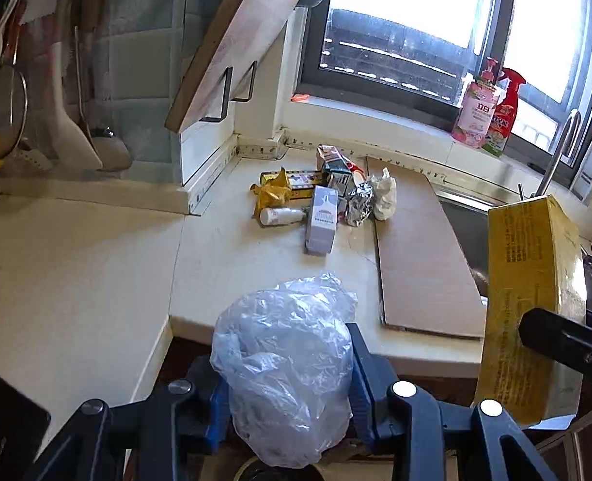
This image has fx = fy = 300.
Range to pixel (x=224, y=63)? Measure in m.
0.307m
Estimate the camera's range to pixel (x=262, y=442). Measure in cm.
8.0cm
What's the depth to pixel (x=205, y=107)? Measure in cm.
35.1cm
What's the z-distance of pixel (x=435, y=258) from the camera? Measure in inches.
16.8in
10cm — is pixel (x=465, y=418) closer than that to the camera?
yes
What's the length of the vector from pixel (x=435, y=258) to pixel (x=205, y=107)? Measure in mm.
396mm
